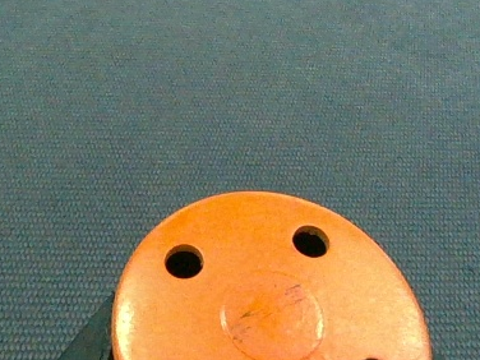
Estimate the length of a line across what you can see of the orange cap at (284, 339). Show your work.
Actual span ≈ 4.5 cm
Edge pixels: (114, 339), (428, 339)
Span in the image = 428 - 114 = 314 px
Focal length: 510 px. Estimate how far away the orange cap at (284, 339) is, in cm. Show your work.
Distance = focal length · actual span / span in the image = 510 · 4.5 / 314 = 7.3 cm
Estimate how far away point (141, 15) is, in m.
0.253
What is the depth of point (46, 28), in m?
0.242
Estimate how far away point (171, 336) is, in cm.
7.1
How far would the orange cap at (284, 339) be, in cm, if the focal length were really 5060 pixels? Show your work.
Distance = focal length · actual span / span in the image = 5060 · 4.5 / 314 = 72.5 cm
